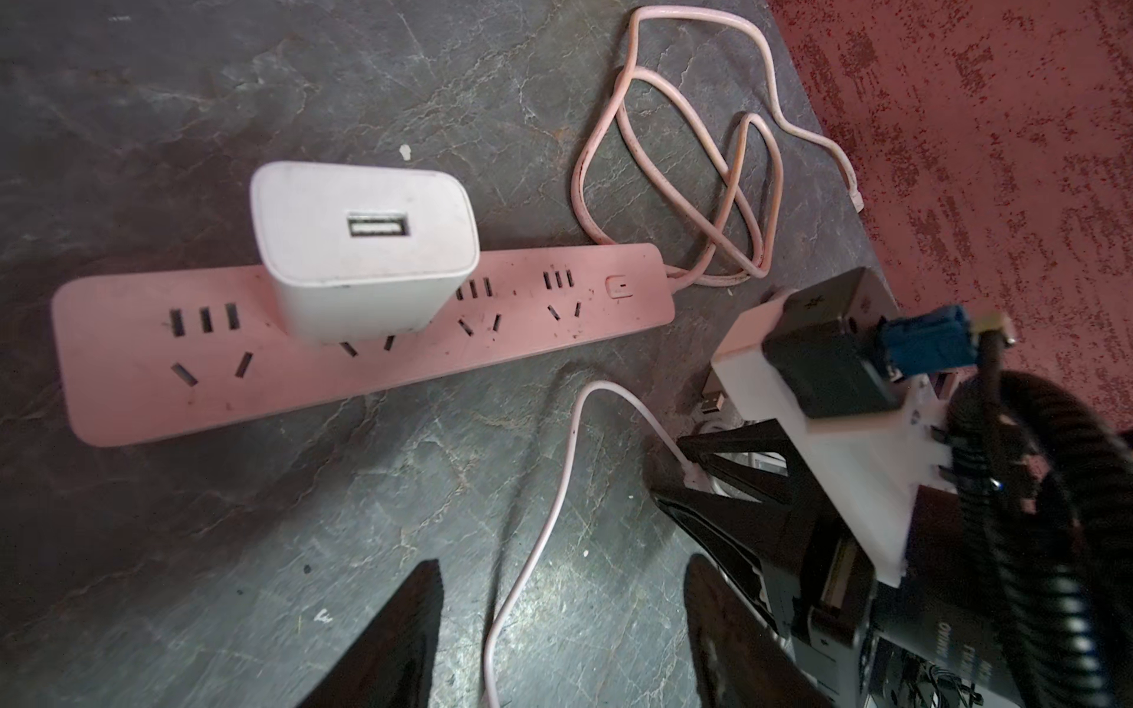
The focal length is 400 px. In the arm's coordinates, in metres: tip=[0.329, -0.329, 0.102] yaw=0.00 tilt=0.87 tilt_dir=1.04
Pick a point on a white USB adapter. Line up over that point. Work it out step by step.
White USB adapter: at (362, 245)
Spot straight below the gripper: (455, 525)
Offset right in the image ≈ -0.051 m
Offset up in the image ≈ 0.069 m
Image right, in the arm's axes = (cos(yaw), sin(yaw)) = (cos(0.00), sin(0.00)) = (1.000, 0.000)
Image up, in the arm's axes = (-sin(yaw), cos(yaw)) = (0.000, 1.000)
Move = offset right * image right + offset up * image up = -0.051 * (1.000, 0.000) + 0.069 * (0.000, 1.000) = (-0.051, 0.069) m
Goal = tip + move = (0.329, -0.329) + (-0.051, 0.069) = (0.278, -0.260) m
Distance to move = sqrt((-0.051)^2 + 0.069^2) = 0.086 m
Lined up already (within 0.02 m)? 0.086 >= 0.02, so no
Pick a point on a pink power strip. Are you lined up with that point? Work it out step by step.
Pink power strip: at (153, 369)
Spot straight below the gripper: (455, 525)
Offset right in the image ≈ -0.096 m
Offset up in the image ≈ 0.049 m
Image right, in the arm's axes = (cos(yaw), sin(yaw)) = (cos(0.00), sin(0.00)) = (1.000, 0.000)
Image up, in the arm's axes = (-sin(yaw), cos(yaw)) = (0.000, 1.000)
Move = offset right * image right + offset up * image up = -0.096 * (1.000, 0.000) + 0.049 * (0.000, 1.000) = (-0.096, 0.049) m
Goal = tip + move = (0.329, -0.329) + (-0.096, 0.049) = (0.233, -0.280) m
Distance to move = sqrt((-0.096)^2 + 0.049^2) = 0.108 m
Lined up (within 0.02 m)? 0.108 >= 0.02, so no
